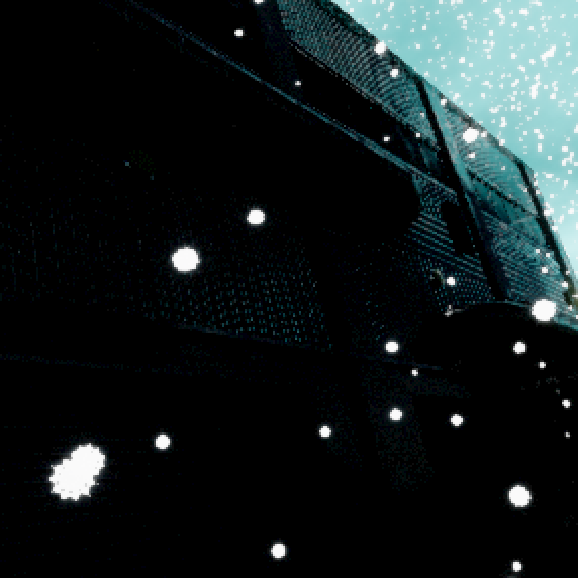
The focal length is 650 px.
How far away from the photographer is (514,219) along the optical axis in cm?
2279

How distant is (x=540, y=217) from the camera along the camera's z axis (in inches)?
989

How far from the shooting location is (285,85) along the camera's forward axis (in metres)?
12.9

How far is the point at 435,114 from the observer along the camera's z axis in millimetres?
19756

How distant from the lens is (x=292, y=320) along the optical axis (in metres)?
9.97

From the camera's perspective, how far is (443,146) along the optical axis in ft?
63.1

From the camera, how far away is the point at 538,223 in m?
25.1

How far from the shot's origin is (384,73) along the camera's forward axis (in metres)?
18.5
